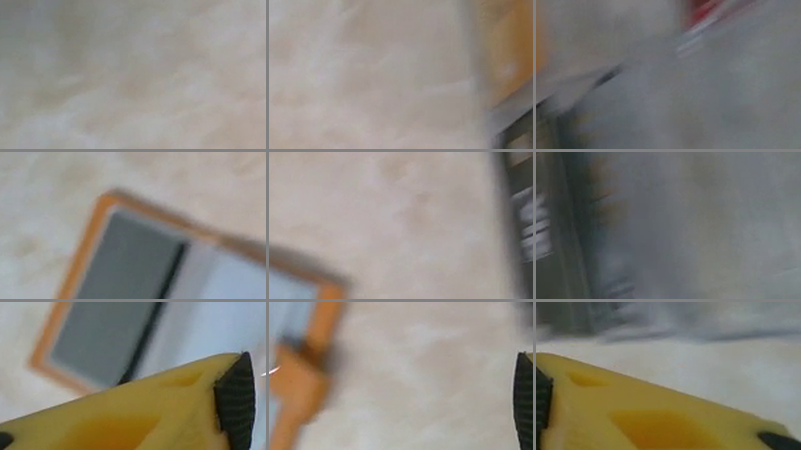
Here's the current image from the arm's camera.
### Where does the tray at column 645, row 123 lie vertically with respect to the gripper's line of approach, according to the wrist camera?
Up by 0.6 inches

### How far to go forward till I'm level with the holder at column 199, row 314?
Approximately 5.5 inches

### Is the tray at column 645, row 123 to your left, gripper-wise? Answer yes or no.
No

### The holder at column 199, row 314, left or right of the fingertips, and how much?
Left by 3.7 inches

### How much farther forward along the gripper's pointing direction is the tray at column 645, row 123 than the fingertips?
Approximately 3.6 inches

